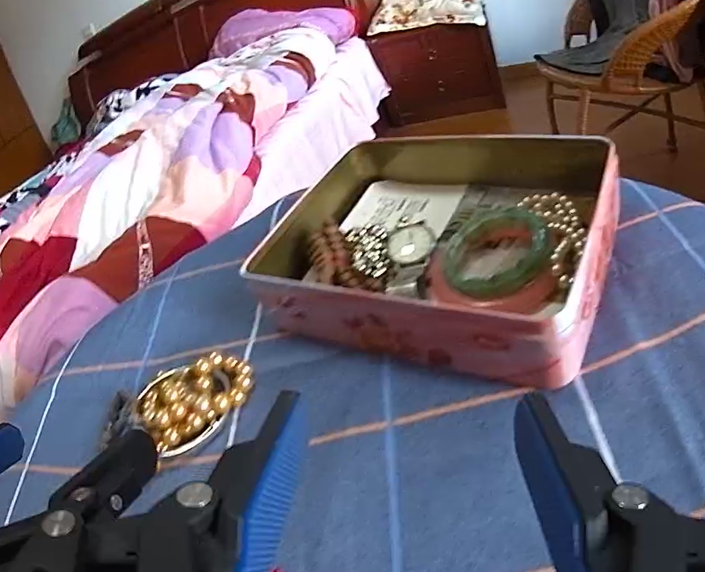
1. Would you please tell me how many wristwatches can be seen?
There is one wristwatch in view.
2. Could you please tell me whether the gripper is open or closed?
The gripper is open, with a wide gap between its two blue-padded jaws.
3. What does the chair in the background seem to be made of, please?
The chair seems to be made of wicker or rattan.
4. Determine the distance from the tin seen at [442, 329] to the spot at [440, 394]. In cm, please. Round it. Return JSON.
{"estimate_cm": 4}
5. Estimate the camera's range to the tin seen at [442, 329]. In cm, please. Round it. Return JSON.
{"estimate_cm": 21}
